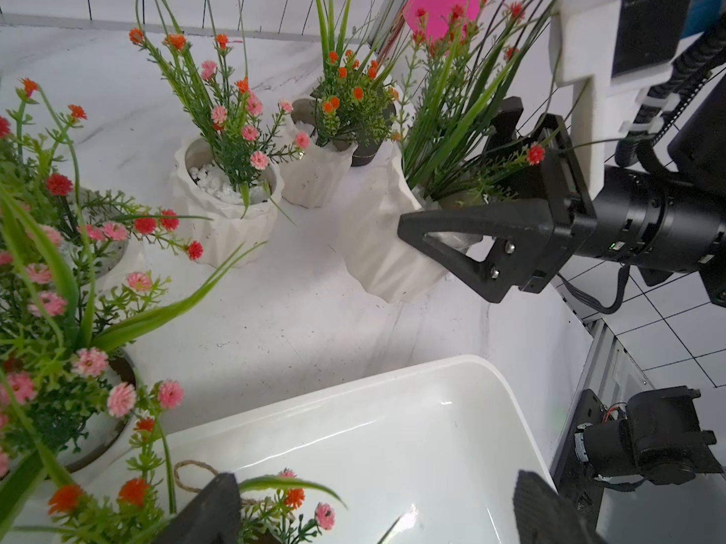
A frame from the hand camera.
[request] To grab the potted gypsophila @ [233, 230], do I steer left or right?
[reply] Left
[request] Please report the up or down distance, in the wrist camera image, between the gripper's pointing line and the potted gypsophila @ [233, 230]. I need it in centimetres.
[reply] Up: 0.9 centimetres
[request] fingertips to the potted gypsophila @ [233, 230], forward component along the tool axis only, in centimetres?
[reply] 21.0 centimetres
